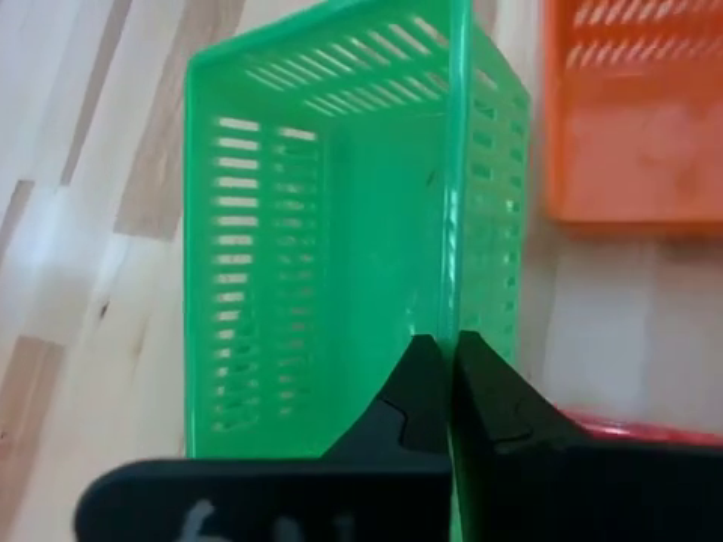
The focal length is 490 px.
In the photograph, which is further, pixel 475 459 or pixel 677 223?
pixel 677 223

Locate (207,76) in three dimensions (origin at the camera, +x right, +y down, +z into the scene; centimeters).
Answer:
(-5.4, -6.8, 17.2)

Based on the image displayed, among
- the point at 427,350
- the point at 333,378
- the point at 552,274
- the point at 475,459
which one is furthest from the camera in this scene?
the point at 552,274

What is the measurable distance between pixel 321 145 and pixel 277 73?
3.8cm

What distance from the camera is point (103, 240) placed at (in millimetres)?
321

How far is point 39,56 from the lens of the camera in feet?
1.228

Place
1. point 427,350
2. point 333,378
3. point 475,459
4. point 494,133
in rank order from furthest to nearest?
point 333,378, point 494,133, point 427,350, point 475,459

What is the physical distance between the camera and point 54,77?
0.366 meters

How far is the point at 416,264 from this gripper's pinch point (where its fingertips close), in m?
0.076

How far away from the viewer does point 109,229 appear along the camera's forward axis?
322 millimetres

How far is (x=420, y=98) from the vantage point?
174 millimetres

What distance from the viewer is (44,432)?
0.976ft

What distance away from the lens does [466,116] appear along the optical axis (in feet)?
0.358

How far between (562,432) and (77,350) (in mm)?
317

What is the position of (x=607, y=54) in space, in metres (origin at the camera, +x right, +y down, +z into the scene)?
(0.126, -0.111, 0.244)

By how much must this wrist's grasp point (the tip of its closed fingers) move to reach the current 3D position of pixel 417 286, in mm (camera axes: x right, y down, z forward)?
(7, -13, 72)

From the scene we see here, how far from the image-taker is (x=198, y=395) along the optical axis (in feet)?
0.569

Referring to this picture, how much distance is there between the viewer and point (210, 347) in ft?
0.585

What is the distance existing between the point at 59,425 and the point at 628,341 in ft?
1.064

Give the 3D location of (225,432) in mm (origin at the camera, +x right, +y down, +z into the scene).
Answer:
(-50, 60, 181)

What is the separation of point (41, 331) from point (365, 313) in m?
0.237

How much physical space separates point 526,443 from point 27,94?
43.5cm

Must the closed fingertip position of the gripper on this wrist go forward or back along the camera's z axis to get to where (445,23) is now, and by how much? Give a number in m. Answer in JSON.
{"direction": "forward", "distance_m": 0.027}

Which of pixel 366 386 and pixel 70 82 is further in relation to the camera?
pixel 70 82

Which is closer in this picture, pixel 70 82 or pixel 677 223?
pixel 677 223

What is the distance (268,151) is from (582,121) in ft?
0.576

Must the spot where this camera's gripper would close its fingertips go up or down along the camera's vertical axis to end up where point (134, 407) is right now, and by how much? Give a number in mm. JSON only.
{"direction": "down", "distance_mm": 61}
